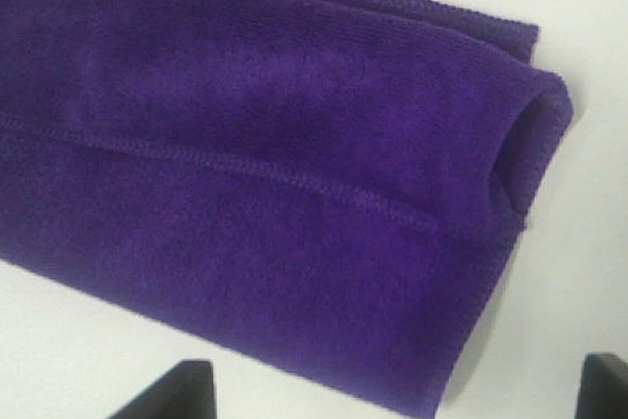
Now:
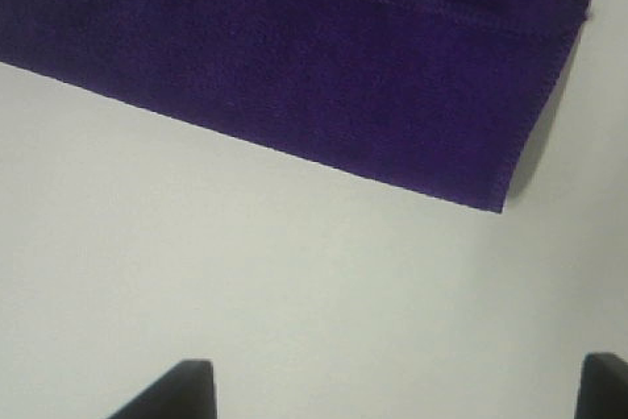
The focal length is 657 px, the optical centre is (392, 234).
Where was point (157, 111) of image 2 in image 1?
[63, 284]
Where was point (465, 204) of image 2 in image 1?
[394, 412]
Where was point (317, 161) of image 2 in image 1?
[235, 352]
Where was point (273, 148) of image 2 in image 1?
[187, 334]
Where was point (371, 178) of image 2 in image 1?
[293, 375]
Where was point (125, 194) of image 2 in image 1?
[17, 370]
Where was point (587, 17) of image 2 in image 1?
[526, 226]
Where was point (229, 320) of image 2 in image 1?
out of view
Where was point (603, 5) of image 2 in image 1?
[542, 215]
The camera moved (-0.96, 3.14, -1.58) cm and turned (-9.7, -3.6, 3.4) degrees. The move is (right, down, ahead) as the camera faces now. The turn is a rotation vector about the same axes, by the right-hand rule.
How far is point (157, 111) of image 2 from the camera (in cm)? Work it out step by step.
Same point in image 1: (63, 284)
Lens distortion: small
Corrected for the turn = (63, 284) rotated by (9.7, 3.6, -3.4) degrees = (114, 190)
Shift in y = 190 − 111 = 79 px
Pixels from centre = 190 − 234 = -44 px
Depth = (focal length × move down − pixels from centre × move ahead) / shift = (657 × 3.14 − (-44) × (-1.58)) / 79 = (2062.98 − 69.52) / 79 = 1993.46 / 79 = 25.2 cm
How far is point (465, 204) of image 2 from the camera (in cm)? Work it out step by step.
Same point in image 1: (394, 412)
Lens distortion: small
Corrected for the turn = (394, 412) rotated by (9.7, 3.6, -3.4) degrees = (442, 295)
Shift in y = 295 − 204 = 91 px
Pixels from centre = 295 − 234 = 61 px
Depth = (focal length × move down − pixels from centre × move ahead) / shift = (657 × 3.14 − 61 × (-1.58)) / 91 = (2062.98 − (-96.38)) / 91 = 2159.36 / 91 = 23.7 cm
